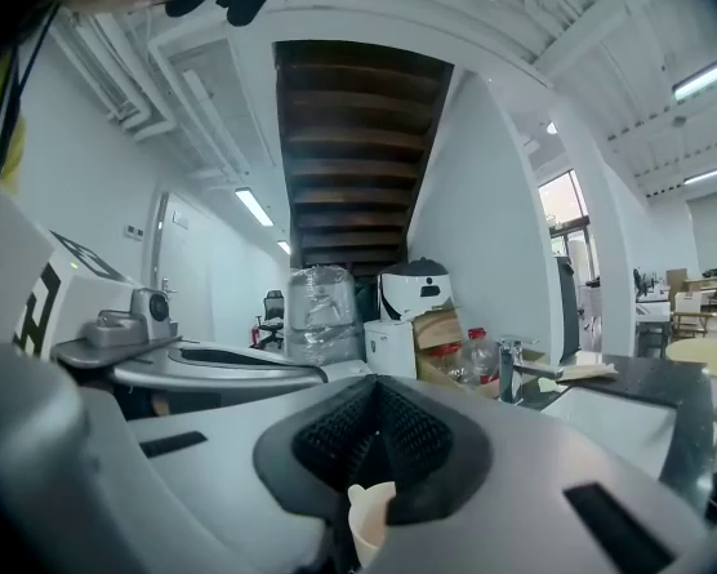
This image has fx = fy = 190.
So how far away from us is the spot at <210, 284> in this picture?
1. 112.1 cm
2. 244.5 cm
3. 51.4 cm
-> 2
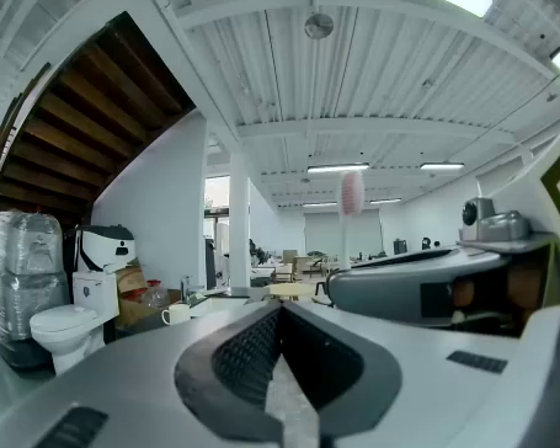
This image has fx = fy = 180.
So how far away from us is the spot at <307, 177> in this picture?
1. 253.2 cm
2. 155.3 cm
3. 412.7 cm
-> 3
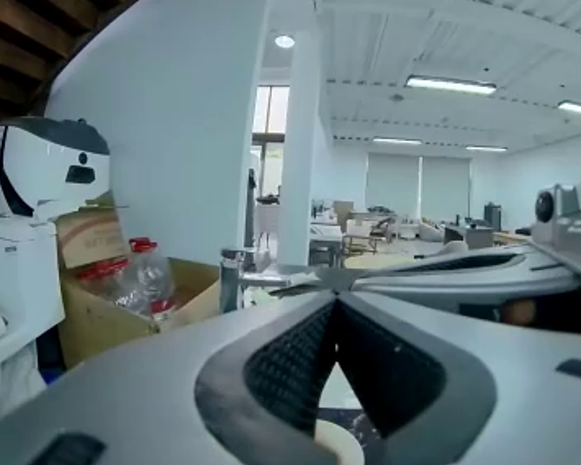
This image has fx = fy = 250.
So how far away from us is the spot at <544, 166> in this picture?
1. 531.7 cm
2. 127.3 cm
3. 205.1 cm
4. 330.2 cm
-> 4
